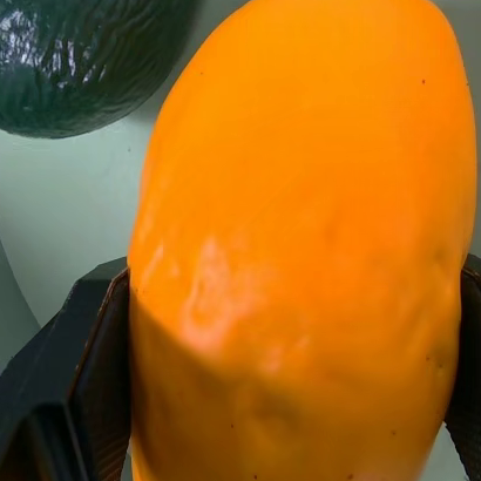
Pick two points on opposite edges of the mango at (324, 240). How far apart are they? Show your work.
Actual size: about 5.3 cm
Edges: (131, 240), (469, 240)
Size in the image = 469 - 131 = 338 px
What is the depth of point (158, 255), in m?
0.070
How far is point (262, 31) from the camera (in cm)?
7.0
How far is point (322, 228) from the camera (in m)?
0.061
